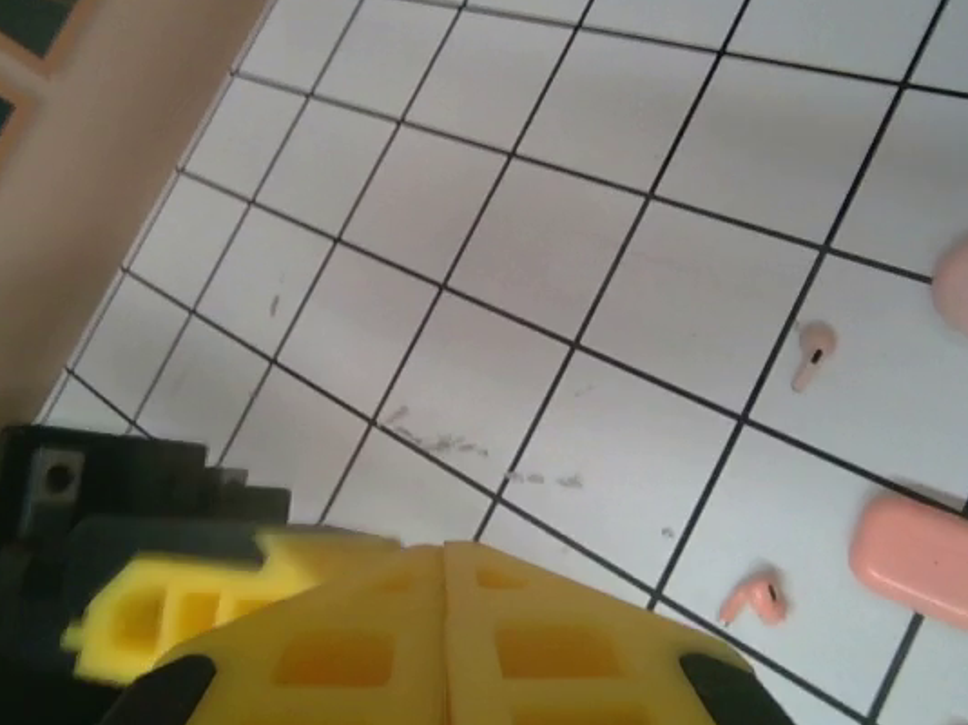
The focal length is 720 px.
Going 7 cm along the direction the fingers point: short of the coral rounded plastic case located at (934,560) still? (Y/N)
Answer:
Y.
How far left or right should I steer the arm to line up with the coral rounded plastic case located at (934,560)? Answer in a sentence.
Answer:
The lateral shift required before the jaws line up with the coral rounded plastic case located at (934,560) is 21.6 cm to the right.
